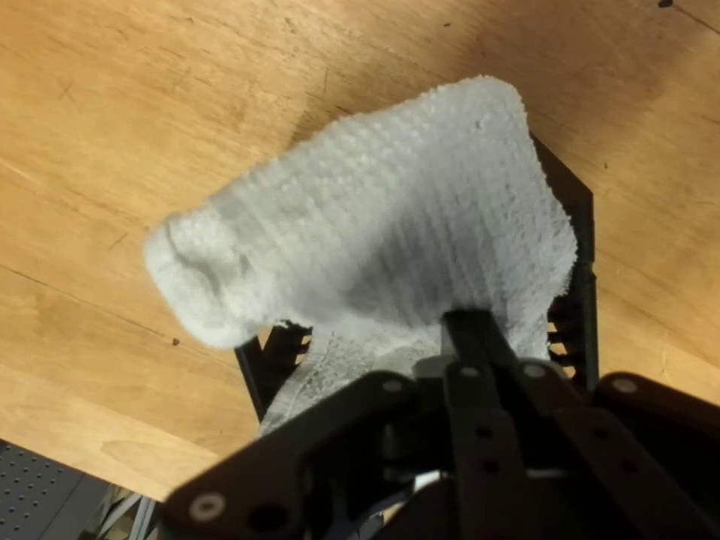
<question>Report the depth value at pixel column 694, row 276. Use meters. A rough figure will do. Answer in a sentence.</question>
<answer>From where the picture was taken, pixel column 694, row 276 is about 0.32 meters away.</answer>
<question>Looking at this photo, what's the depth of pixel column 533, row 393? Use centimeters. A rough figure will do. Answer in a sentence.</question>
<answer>Pixel column 533, row 393 has a depth from the camera of 12 centimeters.</answer>
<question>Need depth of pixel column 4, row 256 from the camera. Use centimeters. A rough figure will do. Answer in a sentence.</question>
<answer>Pixel column 4, row 256 lies at roughly 36 centimeters from the camera.</answer>
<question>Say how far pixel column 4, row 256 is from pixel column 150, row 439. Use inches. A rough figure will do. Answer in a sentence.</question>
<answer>Measured in 3D, the distance from pixel column 4, row 256 to pixel column 150, row 439 is 6 inches.</answer>
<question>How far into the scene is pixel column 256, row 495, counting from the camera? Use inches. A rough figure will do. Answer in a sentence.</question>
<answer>Pixel column 256, row 495 appears at a camera distance of 3 inches.</answer>
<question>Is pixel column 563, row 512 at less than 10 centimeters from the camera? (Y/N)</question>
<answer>Y</answer>
